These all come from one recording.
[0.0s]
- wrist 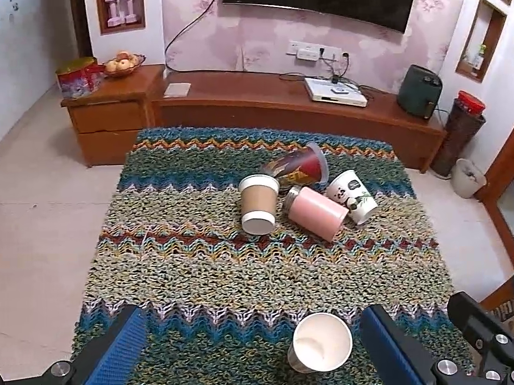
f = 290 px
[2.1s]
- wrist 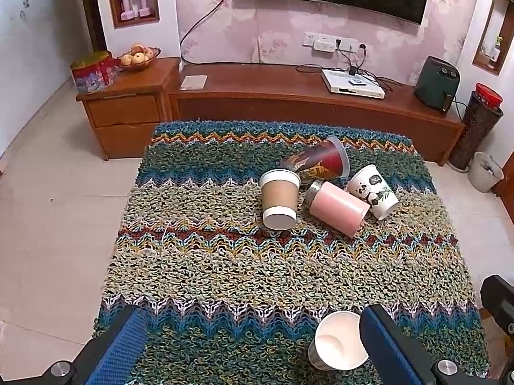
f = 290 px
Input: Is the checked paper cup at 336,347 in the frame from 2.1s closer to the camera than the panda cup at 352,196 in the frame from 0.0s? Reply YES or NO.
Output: YES
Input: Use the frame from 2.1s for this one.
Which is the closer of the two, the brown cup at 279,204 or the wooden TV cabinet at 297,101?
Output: brown cup
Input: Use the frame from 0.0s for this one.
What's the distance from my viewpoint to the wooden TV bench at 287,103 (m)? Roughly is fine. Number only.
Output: 1.36
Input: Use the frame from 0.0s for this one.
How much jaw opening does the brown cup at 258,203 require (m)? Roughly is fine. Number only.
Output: 0.06
